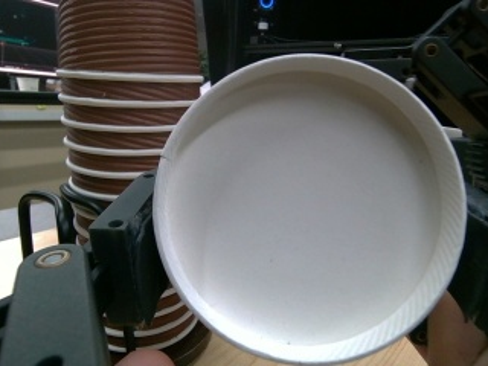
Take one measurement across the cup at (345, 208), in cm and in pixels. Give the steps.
Real size ≈ 7.0 cm
Opposite edges: (154, 208), (465, 208)
Size in the image = 465 - 154 = 311 px
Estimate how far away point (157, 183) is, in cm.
7.5
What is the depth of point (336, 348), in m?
0.073
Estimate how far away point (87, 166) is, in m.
0.194
